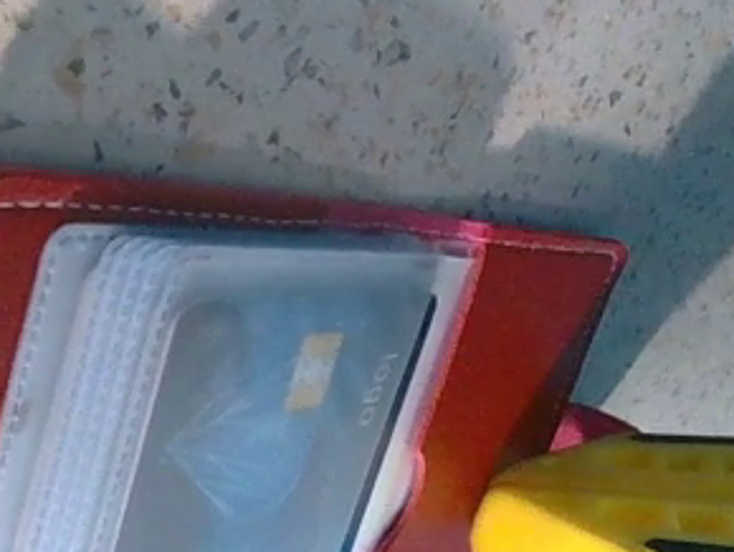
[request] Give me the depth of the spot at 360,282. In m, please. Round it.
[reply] 0.13
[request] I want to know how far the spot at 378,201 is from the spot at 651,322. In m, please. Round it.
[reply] 0.14
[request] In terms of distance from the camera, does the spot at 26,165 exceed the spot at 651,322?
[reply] nope
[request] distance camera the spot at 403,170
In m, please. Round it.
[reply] 0.15
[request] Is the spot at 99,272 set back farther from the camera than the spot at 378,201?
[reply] nope
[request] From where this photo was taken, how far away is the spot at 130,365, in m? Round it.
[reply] 0.10
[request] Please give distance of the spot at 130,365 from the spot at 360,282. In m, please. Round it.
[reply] 0.04
